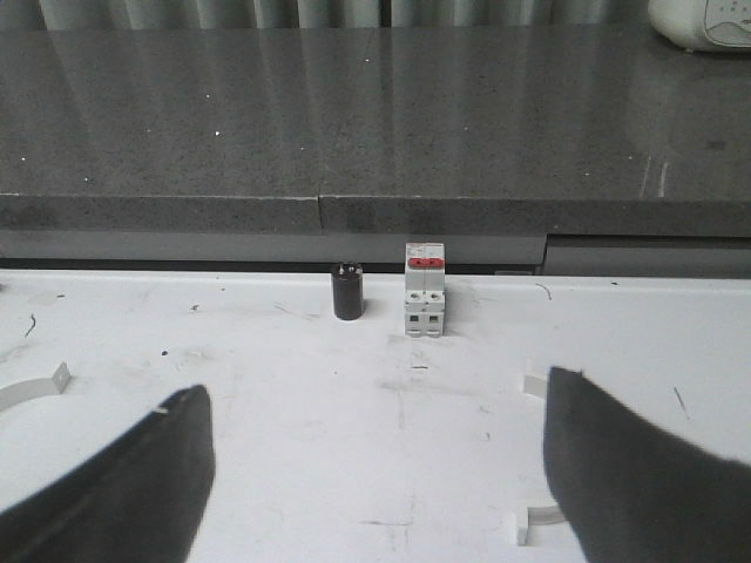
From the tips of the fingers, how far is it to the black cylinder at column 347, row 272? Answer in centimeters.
The black cylinder at column 347, row 272 is 41.5 cm away.
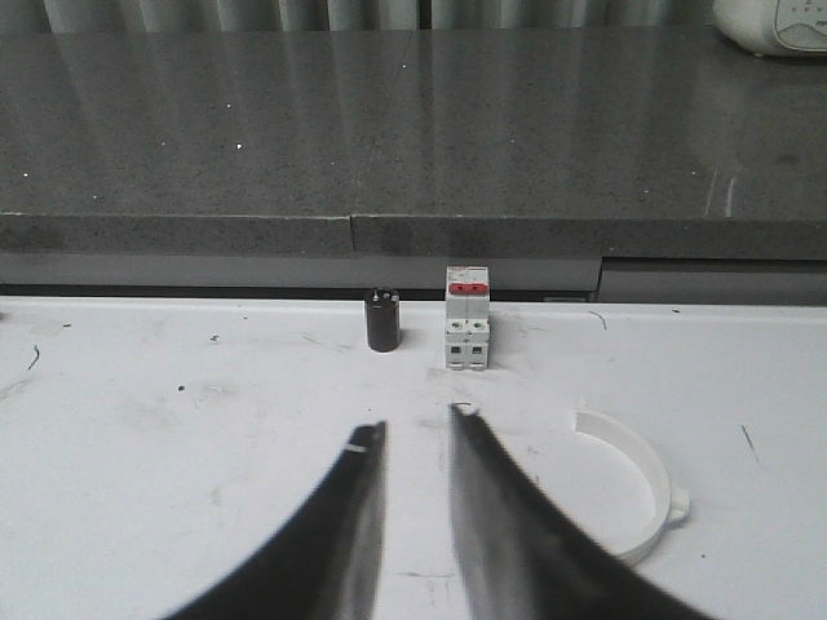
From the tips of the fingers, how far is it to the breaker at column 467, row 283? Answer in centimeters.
The breaker at column 467, row 283 is 39.8 cm away.
